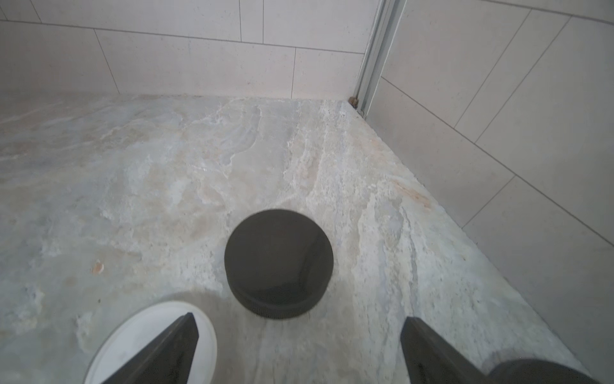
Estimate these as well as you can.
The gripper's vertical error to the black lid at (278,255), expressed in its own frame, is 0.9 in down.
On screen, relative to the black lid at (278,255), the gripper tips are lower.
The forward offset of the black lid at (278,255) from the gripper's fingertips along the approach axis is 2.9 in.
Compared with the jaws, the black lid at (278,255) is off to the left.
